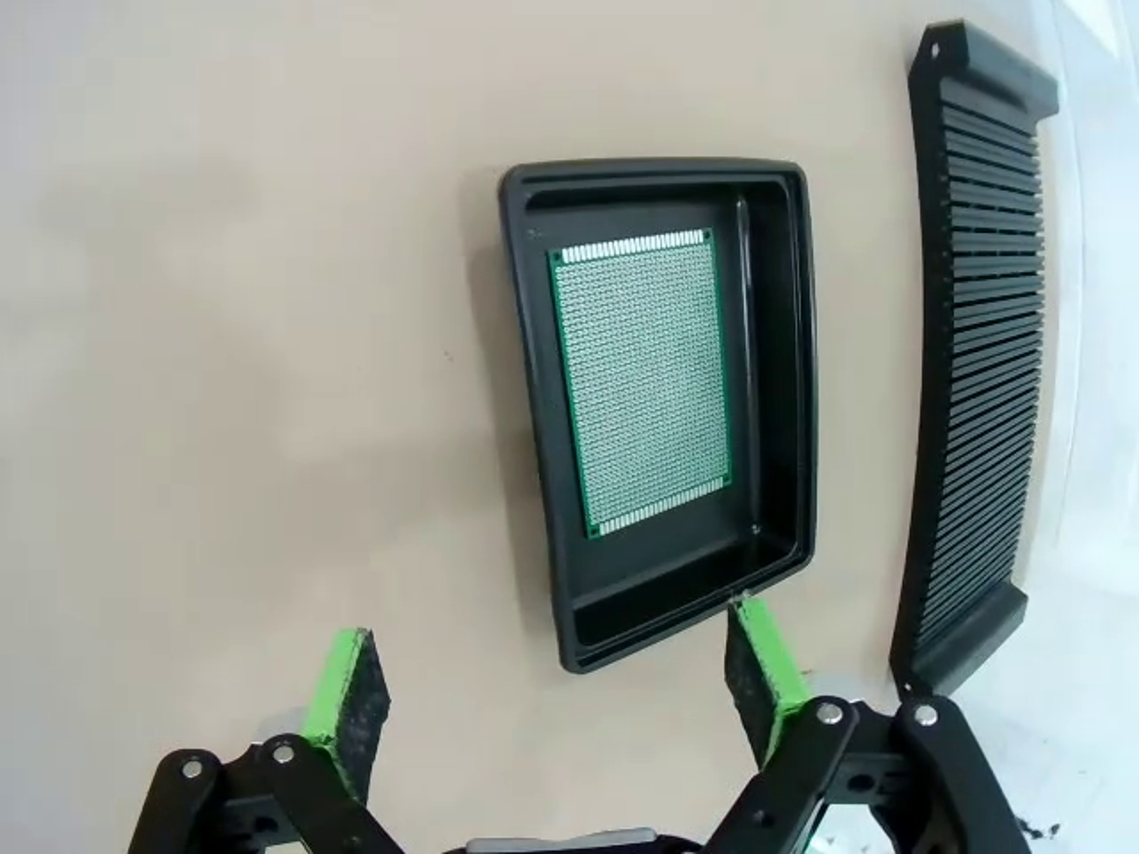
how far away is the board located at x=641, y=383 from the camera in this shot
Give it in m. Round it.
approx. 0.25 m
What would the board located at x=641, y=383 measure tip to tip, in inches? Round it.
approx. 4 in
